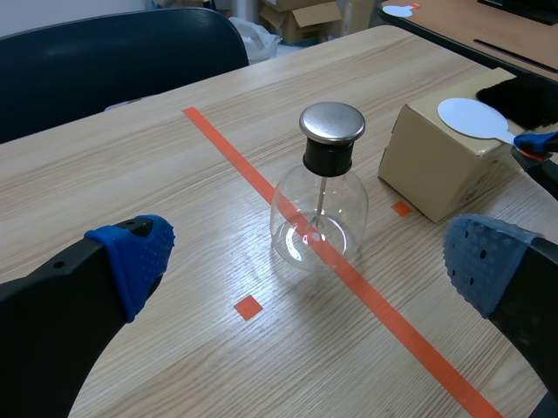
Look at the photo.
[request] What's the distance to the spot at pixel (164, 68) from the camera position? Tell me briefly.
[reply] Around 59.3 cm.
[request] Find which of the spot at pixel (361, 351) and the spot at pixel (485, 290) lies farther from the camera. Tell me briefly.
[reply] The spot at pixel (361, 351) is more distant.
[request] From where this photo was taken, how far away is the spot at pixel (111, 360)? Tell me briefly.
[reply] That's 28.4 cm.
